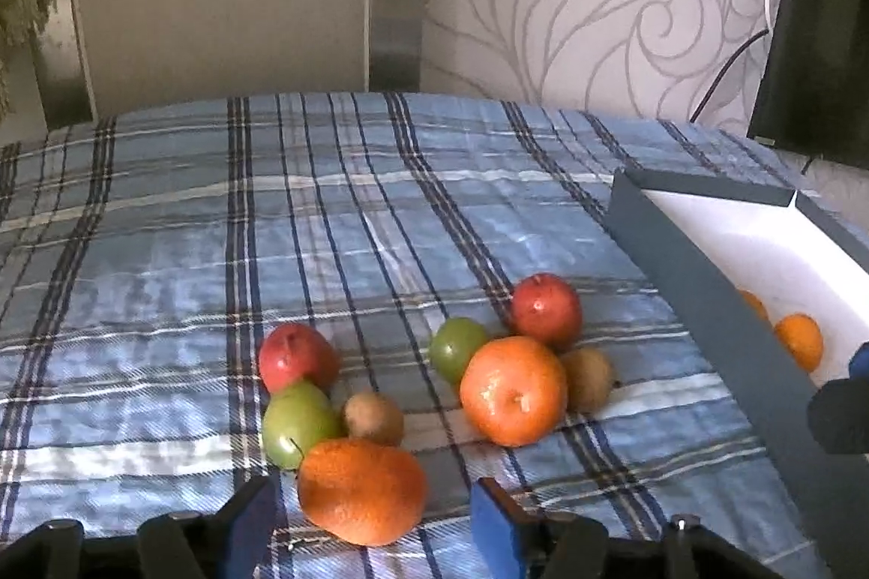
A grasp on the orange at (514, 384) requires a jaw opening of about 3.9 centimetres.
The depth of the orange at (514, 384) is 18.8 centimetres.
The direct distance between the orange at (514, 384) and the plaid cloth at (47, 346) works out to 21.4 centimetres.
From where the picture was taken, the plaid cloth is about 24.1 centimetres away.
